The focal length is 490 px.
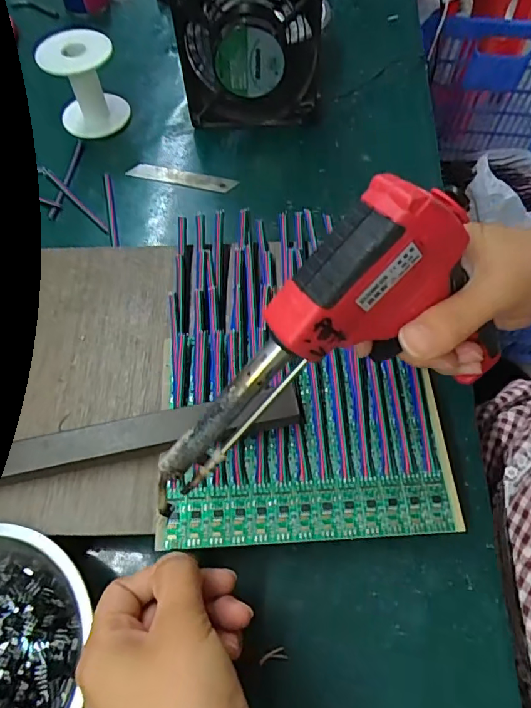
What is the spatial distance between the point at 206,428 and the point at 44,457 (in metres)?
0.106

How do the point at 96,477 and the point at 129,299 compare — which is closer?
the point at 96,477

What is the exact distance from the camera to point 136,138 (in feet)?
1.552

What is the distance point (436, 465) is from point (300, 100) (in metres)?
0.354

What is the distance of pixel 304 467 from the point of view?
0.922ft

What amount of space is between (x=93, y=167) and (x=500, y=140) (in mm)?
1254

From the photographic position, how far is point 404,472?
279 millimetres

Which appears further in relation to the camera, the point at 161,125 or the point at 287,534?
the point at 161,125

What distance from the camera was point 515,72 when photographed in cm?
118.3

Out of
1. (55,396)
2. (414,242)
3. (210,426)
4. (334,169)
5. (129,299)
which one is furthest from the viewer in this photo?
(334,169)

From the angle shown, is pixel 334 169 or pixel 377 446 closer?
pixel 377 446

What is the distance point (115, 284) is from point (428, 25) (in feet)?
3.310

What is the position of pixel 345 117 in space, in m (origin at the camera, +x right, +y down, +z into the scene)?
(0.078, -0.228, 0.472)

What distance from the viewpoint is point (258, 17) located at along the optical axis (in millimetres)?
403

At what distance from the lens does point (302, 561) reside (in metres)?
0.286

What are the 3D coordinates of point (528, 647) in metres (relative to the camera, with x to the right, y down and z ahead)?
(0.167, 0.186, 0.312)

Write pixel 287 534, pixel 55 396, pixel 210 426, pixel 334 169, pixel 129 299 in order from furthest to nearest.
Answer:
pixel 334 169
pixel 129 299
pixel 55 396
pixel 287 534
pixel 210 426

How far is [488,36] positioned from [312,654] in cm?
133.6

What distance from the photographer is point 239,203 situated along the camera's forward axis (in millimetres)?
430

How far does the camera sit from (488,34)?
1109 mm

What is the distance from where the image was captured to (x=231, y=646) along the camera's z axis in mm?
229

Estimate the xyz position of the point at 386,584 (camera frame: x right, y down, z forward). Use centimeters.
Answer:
(6.9, 13.2, 28.0)

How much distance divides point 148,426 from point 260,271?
13.2cm
